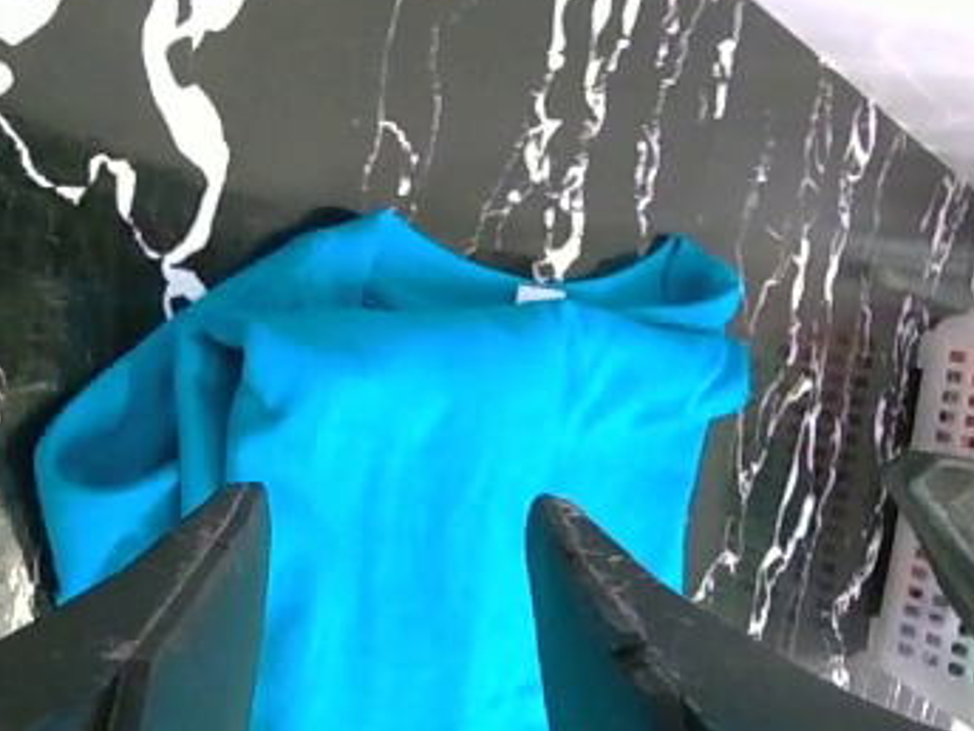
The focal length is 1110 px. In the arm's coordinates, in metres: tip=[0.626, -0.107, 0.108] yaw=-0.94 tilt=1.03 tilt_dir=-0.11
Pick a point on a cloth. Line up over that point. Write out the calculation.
Cloth: pixel (366, 375)
Going straight down, the gripper lands at: (56, 423)
Gap right in the picture ≈ 0.052 m
Gap up in the picture ≈ 0.007 m
Picture right, in the arm's axes = (cos(yaw), sin(yaw)) = (cos(-0.94), sin(-0.94)) = (0.590, -0.808)
Picture up, in the arm's axes = (-sin(yaw), cos(yaw)) = (0.808, 0.590)
Move = gap right · picture right + gap up · picture up = 0.052 · (0.590, -0.808) + 0.007 · (0.808, 0.590) = (0.036, -0.038) m
Goal = tip + move = (0.626, -0.107) + (0.036, -0.038) = (0.662, -0.145) m
Length of the move = √(0.036² + (-0.038)²) = 0.052 m
Lined up before the move (within 0.02 m)? 0.052 ≥ 0.02, so no
